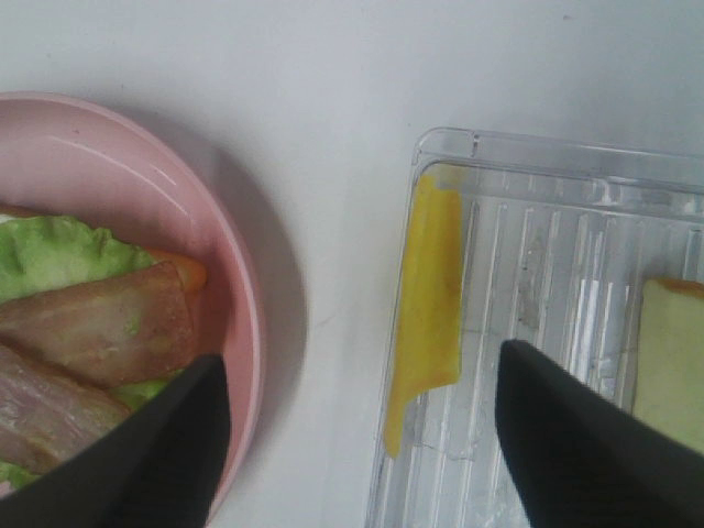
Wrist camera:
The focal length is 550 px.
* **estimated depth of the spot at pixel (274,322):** 24.2 cm
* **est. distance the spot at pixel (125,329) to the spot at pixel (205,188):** 6.4 cm
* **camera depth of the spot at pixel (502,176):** 23.2 cm
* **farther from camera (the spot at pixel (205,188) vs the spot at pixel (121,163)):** the spot at pixel (121,163)
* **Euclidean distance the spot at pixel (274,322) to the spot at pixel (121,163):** 9.6 cm
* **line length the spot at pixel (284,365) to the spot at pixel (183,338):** 5.0 cm
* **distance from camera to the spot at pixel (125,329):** 21.6 cm
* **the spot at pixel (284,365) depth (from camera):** 24.2 cm
